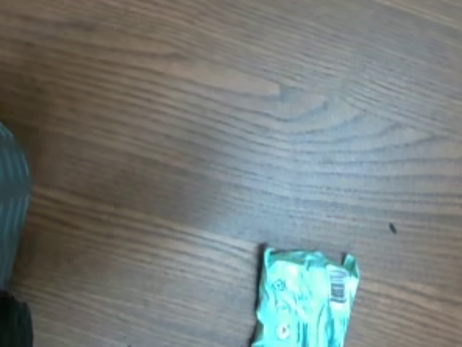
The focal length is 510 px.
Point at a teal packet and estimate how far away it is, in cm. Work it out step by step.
Location: (306, 283)
Edges: (256, 332), (344, 343)
Apparent span = √((344 − 256)² + (343 − 332)²) = 89 px
Actual span ≈ 6.5 cm
Distance from the camera = focal length × actual span ÷ apparent span = 510 × 6.5 ÷ 89 = 37.2 cm
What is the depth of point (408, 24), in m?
0.415
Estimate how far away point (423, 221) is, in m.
0.412
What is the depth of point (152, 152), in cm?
38.0
